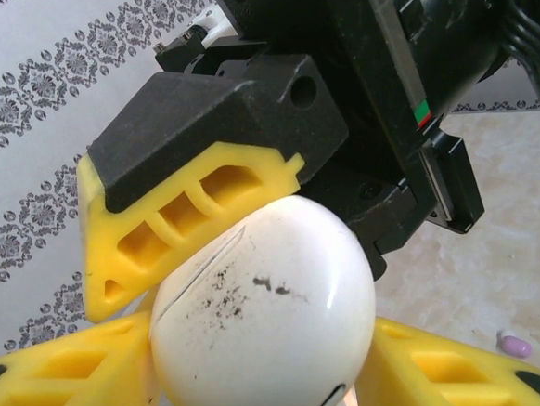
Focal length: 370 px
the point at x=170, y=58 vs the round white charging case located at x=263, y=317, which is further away the point at x=170, y=58
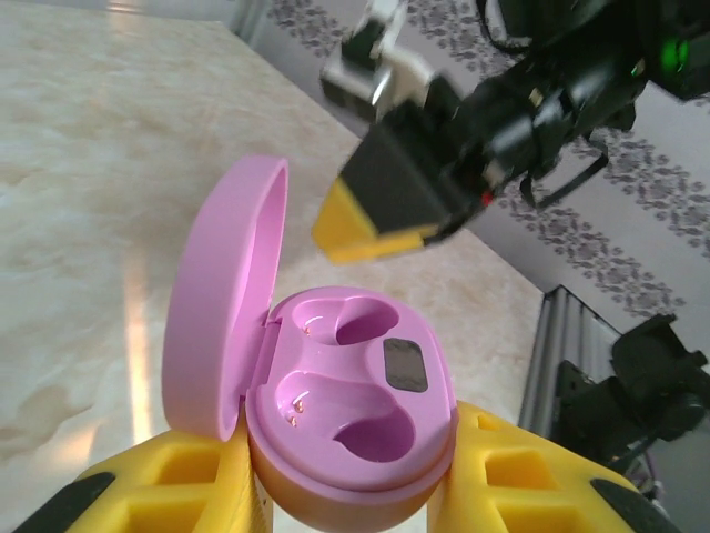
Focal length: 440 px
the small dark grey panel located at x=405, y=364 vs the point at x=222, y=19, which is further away the point at x=222, y=19
